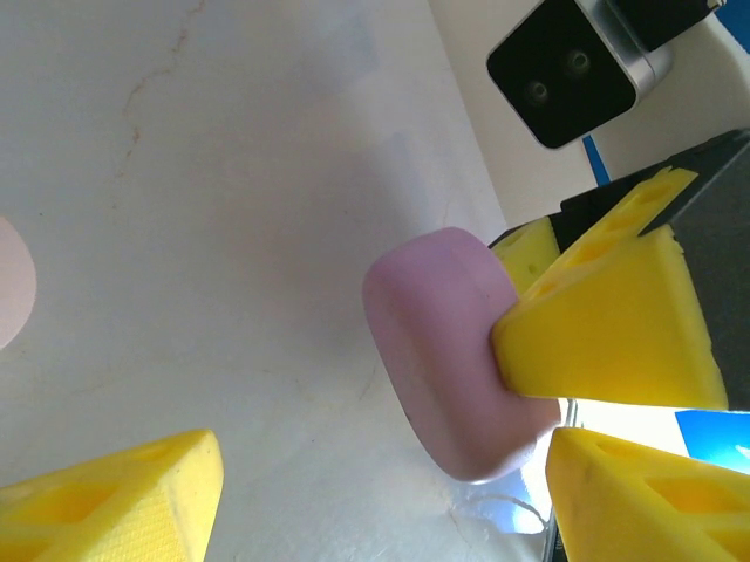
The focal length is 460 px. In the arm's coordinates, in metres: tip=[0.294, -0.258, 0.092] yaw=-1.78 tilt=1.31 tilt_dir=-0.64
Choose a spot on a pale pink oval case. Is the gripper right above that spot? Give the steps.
Pale pink oval case: pixel (9, 282)
Spot straight below the gripper: (148, 493)
Error right in the image ≈ -0.059 m
Error up in the image ≈ 0.027 m
Image right, in the arm's axes = (cos(yaw), sin(yaw)) = (cos(-1.78), sin(-1.78)) = (-0.208, -0.978)
Image up, in the arm's axes = (-sin(yaw), cos(yaw)) = (0.978, -0.208)
Move = error right × image right + error up × image up = -0.059 × (-0.208, -0.978) + 0.027 × (0.978, -0.208) = (0.039, 0.052) m
Goal = tip + move = (0.294, -0.258) + (0.039, 0.052) = (0.333, -0.206) m
Distance to move = √(0.039² + 0.052²) = 0.065 m
Lined up (within 0.02 m)? 0.065 ≥ 0.02, so no
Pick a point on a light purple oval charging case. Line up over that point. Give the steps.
Light purple oval charging case: pixel (451, 353)
Spot straight below the gripper: (148, 493)
Error right in the image ≈ -0.001 m
Error up in the image ≈ 0.017 m
Image right, in the arm's axes = (cos(yaw), sin(yaw)) = (cos(-1.78), sin(-1.78)) = (-0.208, -0.978)
Image up, in the arm's axes = (-sin(yaw), cos(yaw)) = (0.978, -0.208)
Move = error right × image right + error up × image up = -0.001 × (-0.208, -0.978) + 0.017 × (0.978, -0.208) = (0.017, -0.003) m
Goal = tip + move = (0.294, -0.258) + (0.017, -0.003) = (0.311, -0.261) m
Distance to move = √(0.017² + (-0.003)²) = 0.017 m
Lined up to begin with (within 0.02 m)? 0.017 < 0.02, so yes
